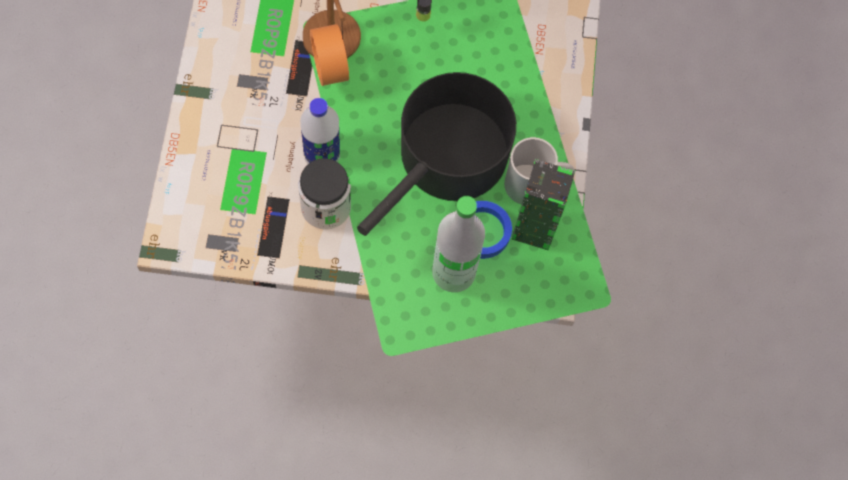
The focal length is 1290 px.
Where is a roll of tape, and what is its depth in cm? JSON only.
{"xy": [329, 55], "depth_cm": 222.6}
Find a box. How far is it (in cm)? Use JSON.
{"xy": [543, 204], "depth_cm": 209.5}
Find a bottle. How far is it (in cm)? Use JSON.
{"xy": [458, 247], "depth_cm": 204.6}
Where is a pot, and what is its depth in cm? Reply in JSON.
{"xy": [451, 140], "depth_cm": 233.0}
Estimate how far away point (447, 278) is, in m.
2.172
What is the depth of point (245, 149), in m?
2.312
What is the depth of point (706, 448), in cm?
281.3
